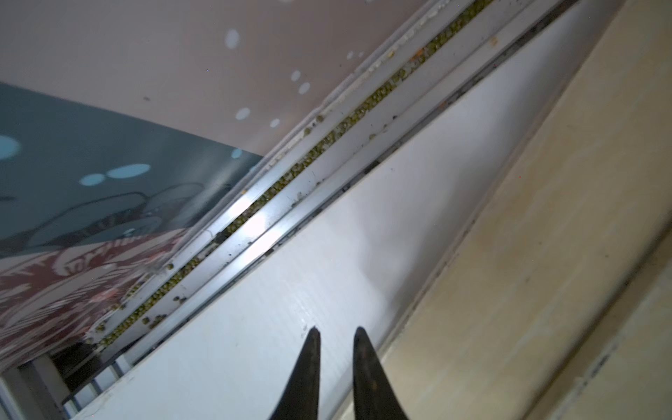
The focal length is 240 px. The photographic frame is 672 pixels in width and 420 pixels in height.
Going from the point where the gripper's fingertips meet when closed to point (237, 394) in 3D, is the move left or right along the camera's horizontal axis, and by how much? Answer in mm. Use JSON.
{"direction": "left", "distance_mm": 62}

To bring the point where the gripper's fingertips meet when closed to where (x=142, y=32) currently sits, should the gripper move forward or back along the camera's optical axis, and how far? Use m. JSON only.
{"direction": "back", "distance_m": 0.025}

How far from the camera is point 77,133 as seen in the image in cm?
8.2

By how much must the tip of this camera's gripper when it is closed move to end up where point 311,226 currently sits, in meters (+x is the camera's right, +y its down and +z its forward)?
(-0.013, -0.039, 0.041)

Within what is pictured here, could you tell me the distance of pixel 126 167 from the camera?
10.7cm

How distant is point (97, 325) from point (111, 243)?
15.0 cm

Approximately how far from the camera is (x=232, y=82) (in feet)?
0.353

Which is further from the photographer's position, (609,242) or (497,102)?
(497,102)

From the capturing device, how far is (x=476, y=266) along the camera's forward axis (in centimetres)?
10.3

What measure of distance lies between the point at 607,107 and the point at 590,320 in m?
0.080

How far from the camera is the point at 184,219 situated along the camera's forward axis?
0.600 feet

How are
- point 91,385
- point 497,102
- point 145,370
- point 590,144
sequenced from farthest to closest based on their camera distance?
point 91,385 > point 145,370 > point 497,102 > point 590,144

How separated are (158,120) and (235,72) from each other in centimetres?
3.7

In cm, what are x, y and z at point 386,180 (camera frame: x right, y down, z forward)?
(2.8, -1.3, 12.6)

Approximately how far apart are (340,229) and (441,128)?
0.072 m

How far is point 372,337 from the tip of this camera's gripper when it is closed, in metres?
0.046

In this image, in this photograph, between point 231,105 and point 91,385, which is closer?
point 231,105

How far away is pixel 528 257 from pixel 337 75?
14.5 centimetres

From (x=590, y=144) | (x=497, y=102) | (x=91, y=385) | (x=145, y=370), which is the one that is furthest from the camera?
(x=91, y=385)

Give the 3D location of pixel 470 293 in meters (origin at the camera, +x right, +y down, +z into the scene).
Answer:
(0.060, 0.036, 0.103)

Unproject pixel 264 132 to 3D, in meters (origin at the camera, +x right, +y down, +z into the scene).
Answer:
(-0.047, -0.046, 0.159)

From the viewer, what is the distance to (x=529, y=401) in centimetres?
10.1

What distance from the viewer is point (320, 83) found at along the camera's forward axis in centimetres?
15.5

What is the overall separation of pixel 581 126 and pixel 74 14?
169 millimetres

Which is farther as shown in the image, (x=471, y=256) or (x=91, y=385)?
(x=91, y=385)

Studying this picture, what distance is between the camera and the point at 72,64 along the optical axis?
66mm

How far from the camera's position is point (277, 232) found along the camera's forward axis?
0.186 metres
